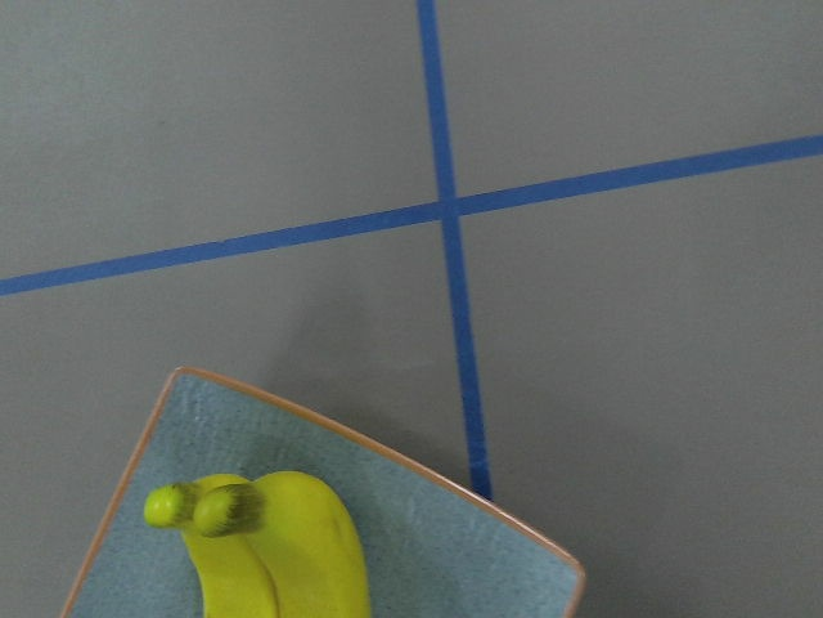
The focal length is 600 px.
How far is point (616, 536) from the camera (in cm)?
30.3
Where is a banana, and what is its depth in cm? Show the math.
Position in the image: (289, 515)
Endpoints: (269, 572), (343, 503)
Size in the image = sqrt((343 - 269)**2 + (572 - 503)**2) = 101 px
True size ~ 4.2 cm
Depth = focal length * true size / size in the image = 600 * 4.2 / 101 = 25.0 cm
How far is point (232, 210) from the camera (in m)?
0.351
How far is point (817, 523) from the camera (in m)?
0.289
